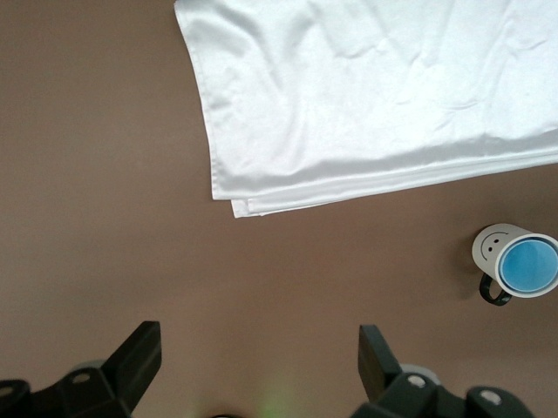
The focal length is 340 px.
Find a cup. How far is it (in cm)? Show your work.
Position in the image: (516, 257)
Endpoints: (515, 225), (515, 295)
Span in pixels = 295 - 225 = 70 px
True span ≈ 10.4 cm
Depth = focal length * true span / span in pixels = 340 * 10.4 / 70 = 50.5 cm
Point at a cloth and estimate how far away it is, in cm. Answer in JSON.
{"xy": [336, 100], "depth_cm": 52.8}
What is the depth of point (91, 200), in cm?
60.2
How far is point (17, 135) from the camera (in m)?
0.59
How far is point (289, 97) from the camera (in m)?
0.53
